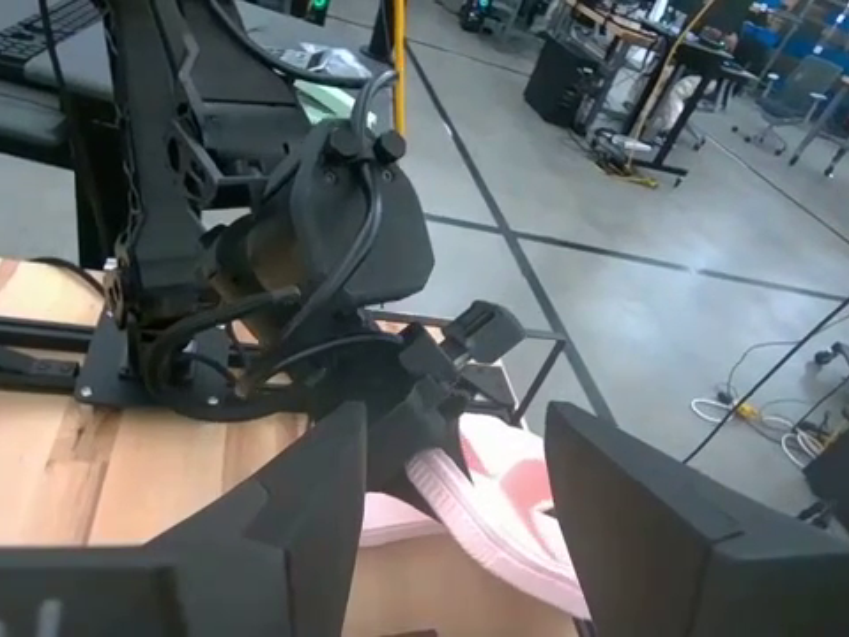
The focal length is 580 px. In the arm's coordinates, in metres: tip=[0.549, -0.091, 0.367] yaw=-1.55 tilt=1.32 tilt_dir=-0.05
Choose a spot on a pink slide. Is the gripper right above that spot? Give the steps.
Pink slide: pixel (490, 510)
Spot straight below the gripper: below the image
Gap right in the image ≈ 0.084 m
Gap up in the image ≈ 0.125 m
Image right, in the arm's axes = (cos(yaw), sin(yaw)) = (cos(-1.55), sin(-1.55)) = (0.021, -1.000)
Image up, in the arm's axes = (-sin(yaw), cos(yaw)) = (1.000, 0.021)
Move = gap right * image right + gap up * image up = 0.084 * (0.021, -1.000) + 0.125 * (1.000, 0.021) = (0.127, -0.081) m
Target = tip + move = (0.549, -0.091) + (0.127, -0.081) = (0.676, -0.172) m
Distance to move = sqrt(0.127^2 + (-0.081)^2) = 0.151 m
Lined up (within 0.02 m)? 0.151 >= 0.02, so no
